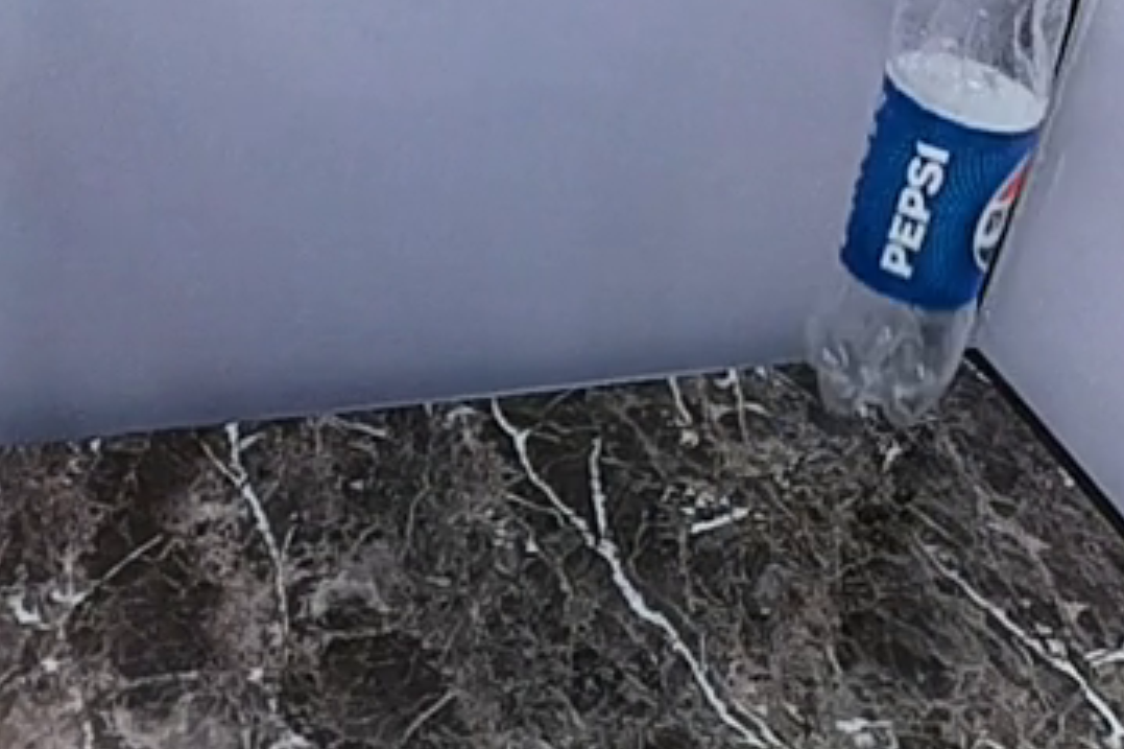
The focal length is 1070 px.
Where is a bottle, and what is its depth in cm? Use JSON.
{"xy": [978, 26], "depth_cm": 35.3}
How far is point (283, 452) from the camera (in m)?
0.581
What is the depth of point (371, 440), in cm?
60.3
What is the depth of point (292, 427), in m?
0.597
